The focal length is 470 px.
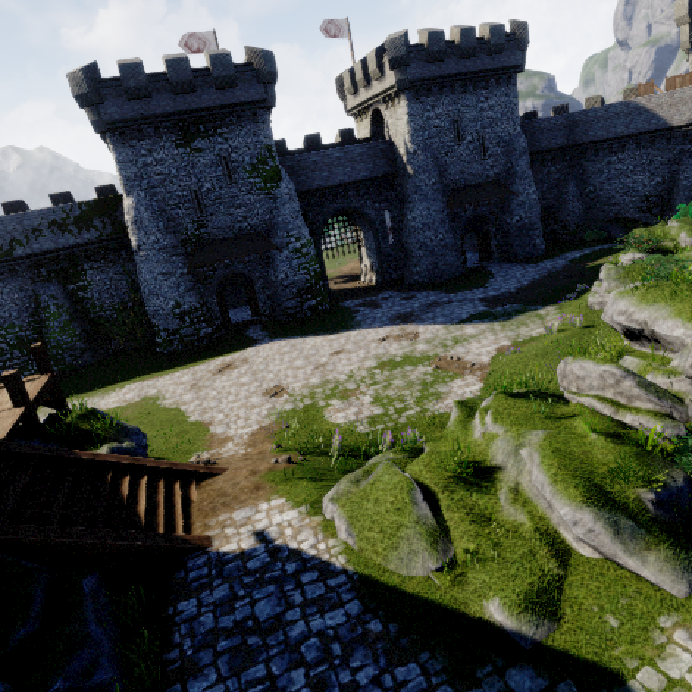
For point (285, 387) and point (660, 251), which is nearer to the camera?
point (285, 387)

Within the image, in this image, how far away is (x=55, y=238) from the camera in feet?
98.2

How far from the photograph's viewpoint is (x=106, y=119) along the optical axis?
2661 centimetres

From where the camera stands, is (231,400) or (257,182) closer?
(231,400)

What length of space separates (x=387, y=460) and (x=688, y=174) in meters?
38.6

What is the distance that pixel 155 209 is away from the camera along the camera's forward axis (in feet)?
95.3

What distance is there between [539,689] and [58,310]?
3303 centimetres

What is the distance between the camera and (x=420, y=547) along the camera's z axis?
8.09m

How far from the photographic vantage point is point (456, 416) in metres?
12.3

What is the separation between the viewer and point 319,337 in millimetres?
27738

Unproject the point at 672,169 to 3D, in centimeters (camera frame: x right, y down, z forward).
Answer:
(2558, -1387, 3663)

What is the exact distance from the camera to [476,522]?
8.45 metres

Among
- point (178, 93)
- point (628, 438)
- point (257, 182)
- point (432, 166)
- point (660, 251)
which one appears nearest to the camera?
point (628, 438)

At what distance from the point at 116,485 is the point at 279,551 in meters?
4.50

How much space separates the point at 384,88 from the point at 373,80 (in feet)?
4.59

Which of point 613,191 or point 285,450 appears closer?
point 285,450

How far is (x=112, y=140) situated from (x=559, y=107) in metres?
38.0

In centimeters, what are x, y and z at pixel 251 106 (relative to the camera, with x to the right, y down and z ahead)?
(-594, -1514, 2923)

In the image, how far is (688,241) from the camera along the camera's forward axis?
2455 cm

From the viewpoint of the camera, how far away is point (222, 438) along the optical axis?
1772 cm

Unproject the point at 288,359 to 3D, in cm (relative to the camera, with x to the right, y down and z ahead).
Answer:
(-301, 66, 2465)

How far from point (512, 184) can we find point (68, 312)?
1339 inches

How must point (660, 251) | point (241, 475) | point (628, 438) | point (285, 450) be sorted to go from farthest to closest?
point (660, 251) → point (285, 450) → point (241, 475) → point (628, 438)
